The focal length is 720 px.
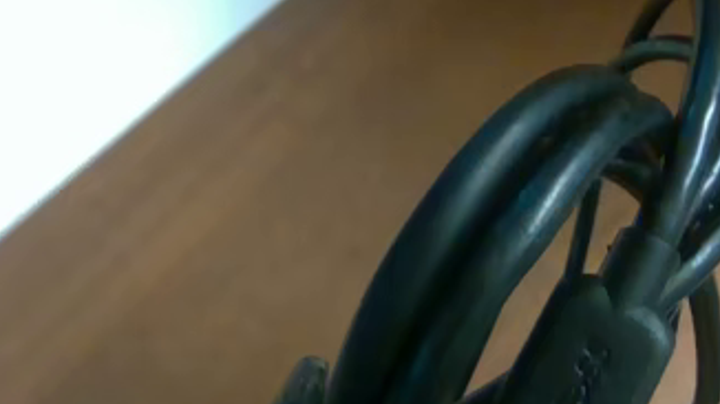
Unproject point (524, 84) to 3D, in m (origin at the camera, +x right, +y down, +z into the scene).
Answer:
(0.151, -0.108, 0.648)

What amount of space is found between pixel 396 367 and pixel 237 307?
473 millimetres

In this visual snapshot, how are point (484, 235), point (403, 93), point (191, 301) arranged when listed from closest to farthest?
point (484, 235) → point (191, 301) → point (403, 93)

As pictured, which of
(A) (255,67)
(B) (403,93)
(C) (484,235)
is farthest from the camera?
(A) (255,67)

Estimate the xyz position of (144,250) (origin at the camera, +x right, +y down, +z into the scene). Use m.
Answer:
(-0.172, 0.038, 0.585)

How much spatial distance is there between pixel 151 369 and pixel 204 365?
38mm

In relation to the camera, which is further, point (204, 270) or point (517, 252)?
point (204, 270)

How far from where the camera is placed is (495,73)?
0.661 meters

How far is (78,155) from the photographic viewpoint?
63.9 centimetres

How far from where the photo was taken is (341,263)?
1.823 feet

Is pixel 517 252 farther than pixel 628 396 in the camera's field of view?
No

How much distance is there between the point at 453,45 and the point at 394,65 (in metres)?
0.063

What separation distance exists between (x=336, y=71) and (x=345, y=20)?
0.255 feet

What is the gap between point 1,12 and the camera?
1.713ft

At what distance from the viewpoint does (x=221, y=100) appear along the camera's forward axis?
68.2cm

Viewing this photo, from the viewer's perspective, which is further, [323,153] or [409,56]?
[409,56]

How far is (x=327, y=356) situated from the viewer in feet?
1.674

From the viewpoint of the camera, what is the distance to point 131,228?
0.599 meters

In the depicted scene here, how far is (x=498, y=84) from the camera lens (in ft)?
2.140

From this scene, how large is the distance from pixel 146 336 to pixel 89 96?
0.221 metres

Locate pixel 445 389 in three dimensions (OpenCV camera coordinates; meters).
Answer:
(0.010, 0.021, 0.083)

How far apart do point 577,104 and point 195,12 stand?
632 mm

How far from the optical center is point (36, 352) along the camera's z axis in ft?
1.775
